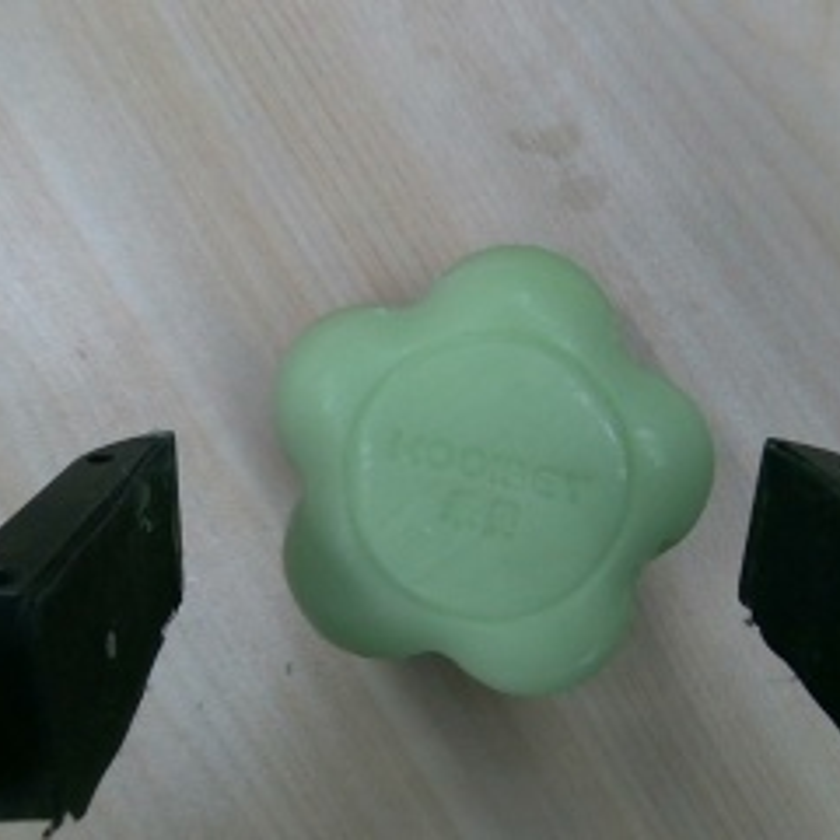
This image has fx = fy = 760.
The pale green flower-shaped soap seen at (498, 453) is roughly 5.5 cm across.
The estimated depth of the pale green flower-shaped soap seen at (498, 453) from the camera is 10.1 cm.
